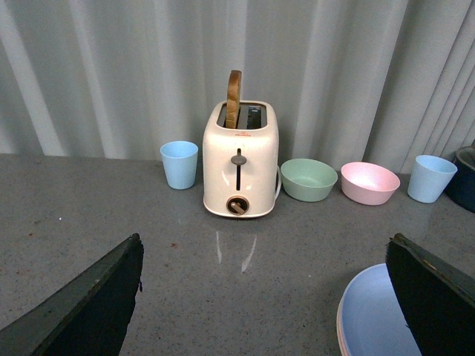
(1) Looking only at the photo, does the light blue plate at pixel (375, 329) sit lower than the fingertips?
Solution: Yes
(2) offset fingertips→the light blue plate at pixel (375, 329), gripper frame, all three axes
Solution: Right by 0.164 m; down by 0.275 m; forward by 0.149 m
